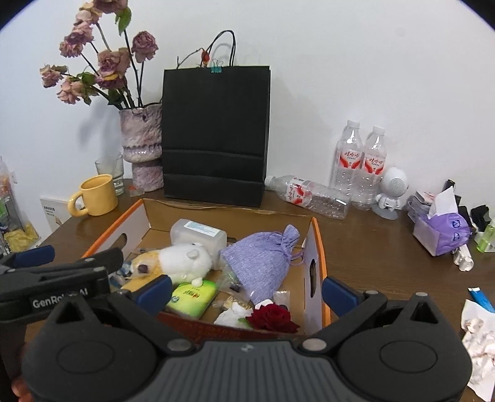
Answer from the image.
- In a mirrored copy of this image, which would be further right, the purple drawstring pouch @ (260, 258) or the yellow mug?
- the yellow mug
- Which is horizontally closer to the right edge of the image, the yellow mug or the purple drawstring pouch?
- the purple drawstring pouch
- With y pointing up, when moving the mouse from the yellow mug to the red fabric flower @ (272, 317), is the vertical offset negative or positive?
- negative
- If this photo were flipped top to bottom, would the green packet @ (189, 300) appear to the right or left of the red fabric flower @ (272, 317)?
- left
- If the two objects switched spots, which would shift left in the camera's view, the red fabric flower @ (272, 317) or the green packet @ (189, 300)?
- the red fabric flower
